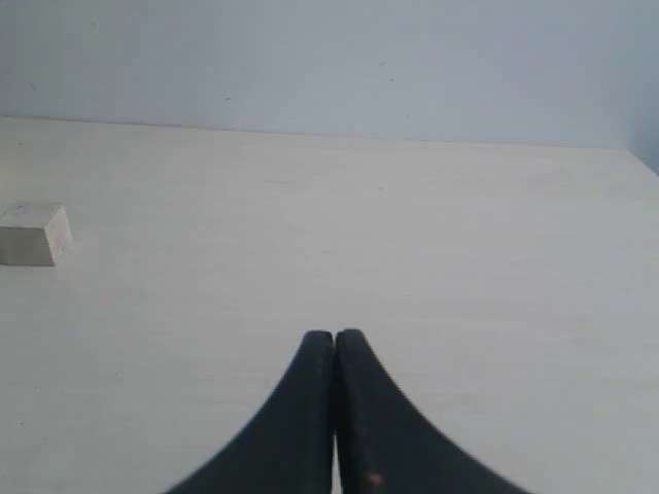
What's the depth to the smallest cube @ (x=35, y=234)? 40.2 cm
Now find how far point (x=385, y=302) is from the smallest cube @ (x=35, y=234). 28.1 cm
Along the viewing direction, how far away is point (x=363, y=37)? 61.5 cm
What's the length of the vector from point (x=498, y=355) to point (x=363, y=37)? 41.2 cm
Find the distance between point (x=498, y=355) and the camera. 37.0 cm
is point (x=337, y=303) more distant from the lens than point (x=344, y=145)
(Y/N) N
